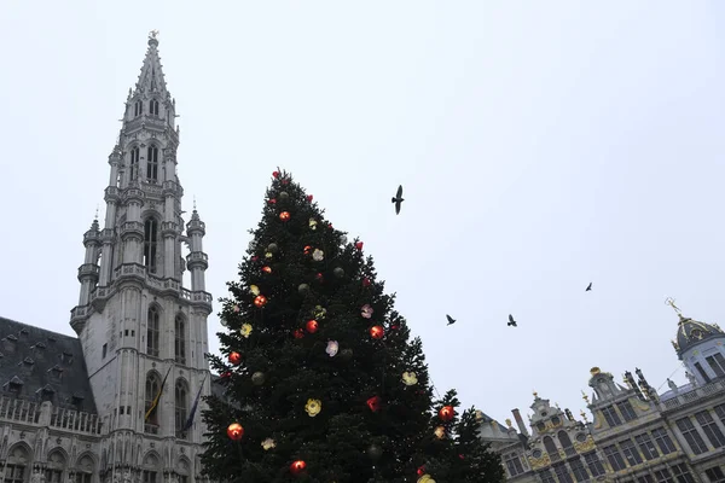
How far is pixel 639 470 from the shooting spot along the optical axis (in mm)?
38406

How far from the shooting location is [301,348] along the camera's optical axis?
1255 centimetres

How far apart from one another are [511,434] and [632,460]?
9.65m

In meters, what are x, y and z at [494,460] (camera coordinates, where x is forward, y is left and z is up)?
(11.81, -3.09, -5.13)

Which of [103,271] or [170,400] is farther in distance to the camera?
[103,271]

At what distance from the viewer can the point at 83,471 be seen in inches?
1157

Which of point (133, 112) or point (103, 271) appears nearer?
point (103, 271)

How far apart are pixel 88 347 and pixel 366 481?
34206 mm

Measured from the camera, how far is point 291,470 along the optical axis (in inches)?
415

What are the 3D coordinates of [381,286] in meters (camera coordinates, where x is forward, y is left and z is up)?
(15.47, -0.57, -1.39)

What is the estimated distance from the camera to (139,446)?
30750 mm

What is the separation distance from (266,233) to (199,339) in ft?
89.0

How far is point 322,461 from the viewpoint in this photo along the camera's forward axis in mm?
10562

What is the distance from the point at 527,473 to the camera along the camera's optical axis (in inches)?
1667

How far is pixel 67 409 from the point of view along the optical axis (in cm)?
3130

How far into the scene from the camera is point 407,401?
1255 cm

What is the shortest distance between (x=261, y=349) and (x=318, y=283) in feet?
8.13

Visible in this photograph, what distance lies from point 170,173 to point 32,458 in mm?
28896

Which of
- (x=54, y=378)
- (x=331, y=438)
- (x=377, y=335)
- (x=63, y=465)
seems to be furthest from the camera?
(x=54, y=378)

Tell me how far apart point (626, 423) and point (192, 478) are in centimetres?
3287

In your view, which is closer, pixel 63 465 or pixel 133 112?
pixel 63 465

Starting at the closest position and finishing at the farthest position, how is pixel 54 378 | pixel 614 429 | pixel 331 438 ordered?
1. pixel 331 438
2. pixel 54 378
3. pixel 614 429

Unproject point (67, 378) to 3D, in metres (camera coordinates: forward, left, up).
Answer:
(34.91, 20.40, -9.47)
